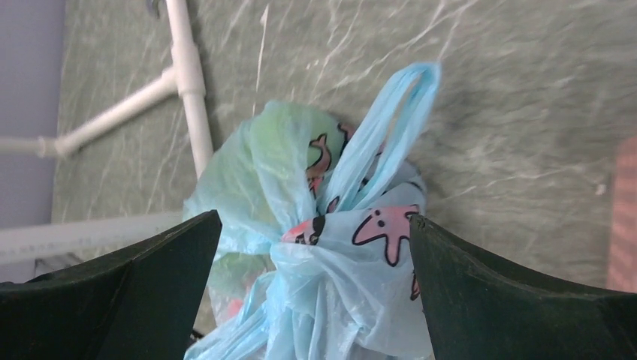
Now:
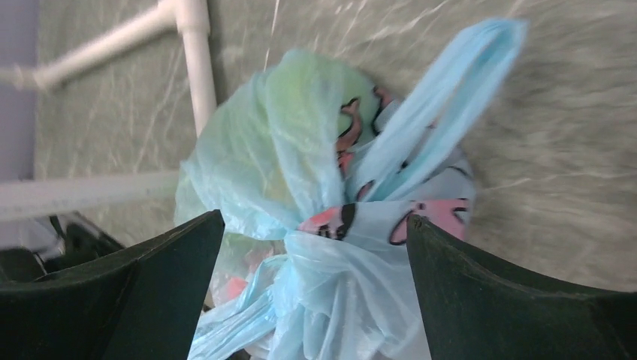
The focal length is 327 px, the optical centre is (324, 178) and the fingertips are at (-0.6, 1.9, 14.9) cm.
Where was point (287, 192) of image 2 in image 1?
[270, 213]
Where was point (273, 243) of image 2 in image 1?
[265, 263]
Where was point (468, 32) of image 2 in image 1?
[397, 74]
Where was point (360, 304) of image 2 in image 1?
[337, 301]
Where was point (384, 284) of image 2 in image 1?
[353, 280]
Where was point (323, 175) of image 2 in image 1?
[298, 196]
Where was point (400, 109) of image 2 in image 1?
[353, 138]
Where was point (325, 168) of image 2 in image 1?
[299, 189]
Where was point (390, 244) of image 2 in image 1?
[354, 245]
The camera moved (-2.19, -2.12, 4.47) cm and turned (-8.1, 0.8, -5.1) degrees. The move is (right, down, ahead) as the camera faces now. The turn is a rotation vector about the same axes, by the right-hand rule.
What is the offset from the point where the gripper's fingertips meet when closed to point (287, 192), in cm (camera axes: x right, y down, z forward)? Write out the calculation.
Same point in image 1: (270, 213)
Lens distortion: small
Corrected for the turn = (270, 213) rotated by (8.1, -0.8, 5.1) degrees = (265, 162)
Shift in y = 162 − 192 = -30 px
Pixels from centre = 162 − 178 = -16 px
Depth = (focal length × move down − pixels from centre × move ahead) / shift = (327 × (-2.12) − (-16) × 4.47) / (-30) = (-693.24 − (-71.52)) / (-30) = -621.72 / (-30) = 20.7 cm
Right of the camera = (x − centre x) × depth / focal length = (287 − 324) × 20.7 / 327 = -2.3 cm
Down from the camera = (y − centre y) × depth / focal length = (192 − 178) × 20.7 / 327 = 0.9 cm
From the fingertips = (right, down, depth) − fingertips = (-2.3, 0.9, 20.7) − (-0.6, 1.9, 14.9) = (-1.7, -1.0, 5.8) cm
Between the fingers? no
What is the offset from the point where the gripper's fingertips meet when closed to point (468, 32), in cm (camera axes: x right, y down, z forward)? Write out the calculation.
Same point in image 1: (397, 74)
Lens distortion: small
Corrected for the turn = (397, 74) rotated by (8.1, -0.8, 5.1) degrees = (408, 28)
Shift in x = 408 − 468 = -60 px
Pixels from centre = 408 − 324 = 84 px
Depth = (focal length × move right − pixels from centre × move ahead) / shift = (327 × (-2.19) − 84 × 4.47) / (-60) = (-716.13 − 375.48) / (-60) = -1091.61 / (-60) = 18.2 cm
Right of the camera = (x − centre x) × depth / focal length = (468 − 324) × 18.2 / 327 = 8.0 cm
Down from the camera = (y − centre y) × depth / focal length = (32 − 178) × 18.2 / 327 = -8.1 cm
From the fingertips = (right, down, depth) − fingertips = (8.0, -8.1, 18.2) − (-0.6, 1.9, 14.9) = (8.6, -10.0, 3.3) cm
Between the fingers? no
